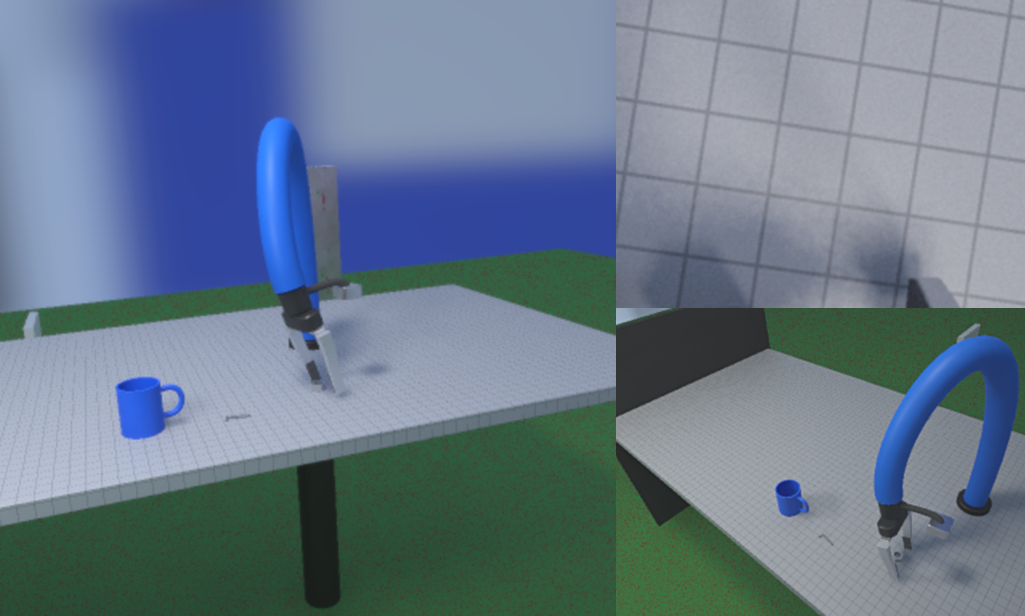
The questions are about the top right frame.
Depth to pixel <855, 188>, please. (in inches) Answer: Pixel <855, 188> sits about 6.5 inches away.
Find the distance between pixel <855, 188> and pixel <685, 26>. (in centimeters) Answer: About 7.1 centimeters apart.
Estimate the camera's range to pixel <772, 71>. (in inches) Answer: About 6.2 inches from the camera.
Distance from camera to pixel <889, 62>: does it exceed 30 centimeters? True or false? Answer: False
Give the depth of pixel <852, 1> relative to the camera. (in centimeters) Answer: 16.1 centimeters or so.
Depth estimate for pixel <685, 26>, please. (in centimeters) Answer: The camera is 15.3 centimeters from pixel <685, 26>.
